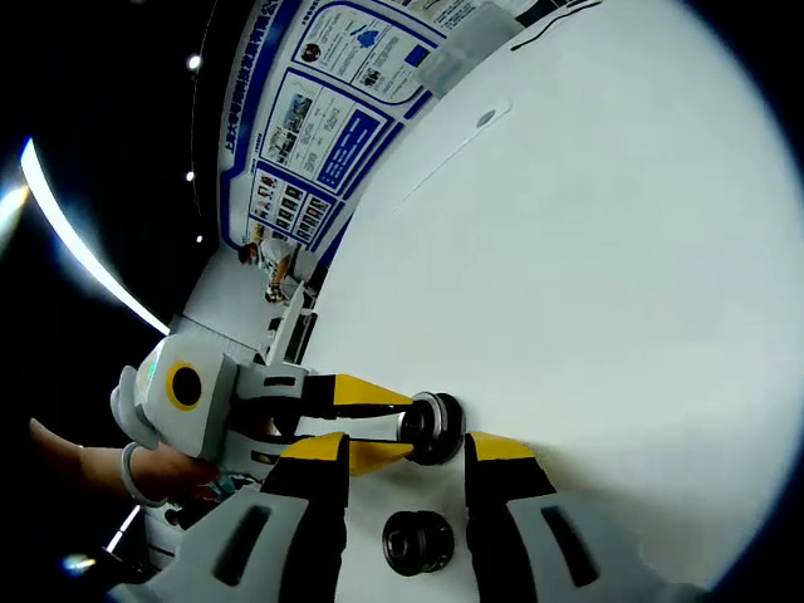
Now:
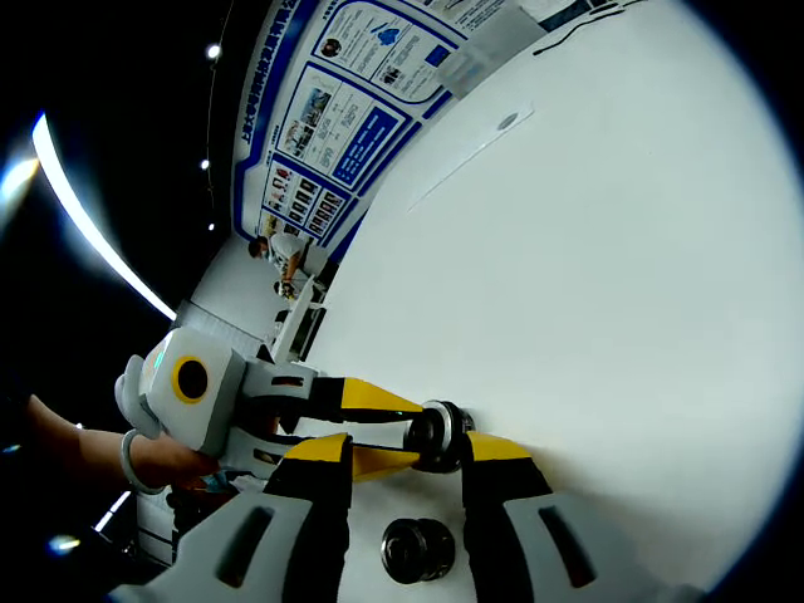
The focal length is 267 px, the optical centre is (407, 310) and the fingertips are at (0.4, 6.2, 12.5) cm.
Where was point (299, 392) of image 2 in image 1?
[291, 391]
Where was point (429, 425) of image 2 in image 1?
[420, 416]
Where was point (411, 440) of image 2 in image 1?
[404, 432]
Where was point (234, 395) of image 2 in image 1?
[228, 398]
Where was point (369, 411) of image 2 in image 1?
[362, 406]
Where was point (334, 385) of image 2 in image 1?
[326, 382]
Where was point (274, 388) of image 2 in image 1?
[267, 389]
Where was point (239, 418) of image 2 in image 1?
[234, 422]
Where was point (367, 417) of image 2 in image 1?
[359, 412]
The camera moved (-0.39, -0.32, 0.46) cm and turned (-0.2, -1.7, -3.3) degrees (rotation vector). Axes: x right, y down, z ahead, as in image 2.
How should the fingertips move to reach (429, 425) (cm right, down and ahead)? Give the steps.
Match in image 1: (420, 416)
Lens distortion: small
Corrected for the turn = (420, 416) rotated by (0.2, 1.7, 3.3) degrees = (422, 416)
Shift in y = 416 - 425 = -9 px, too small to triangulate
Depth by eye ≈ 13.3 cm
Right of the camera ≈ 1.2 cm
Down from the camera ≈ 6.1 cm
From the fingertips = (right, down, depth) - fingertips = (1.2, 6.1, 13.3) - (0.4, 6.2, 12.5) = (0.8, -0.1, 0.8) cm
If I closed now, would that point be between the fingertips? maybe
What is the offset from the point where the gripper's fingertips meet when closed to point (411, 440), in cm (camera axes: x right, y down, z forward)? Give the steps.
Match in image 1: (404, 432)
Lens distortion: small
Corrected for the turn = (404, 432) rotated by (0.2, 1.7, 3.3) degrees = (405, 431)
Shift in y = 431 - 440 = -9 px, too small to triangulate
Depth by eye ≈ 13.9 cm
Right of the camera ≈ 0.2 cm
Down from the camera ≈ 7.4 cm
From the fingertips = (right, down, depth) - fingertips = (0.2, 7.4, 13.9) - (0.4, 6.2, 12.5) = (-0.2, 1.2, 1.4) cm
If I closed now, would that point be between the fingertips? maybe
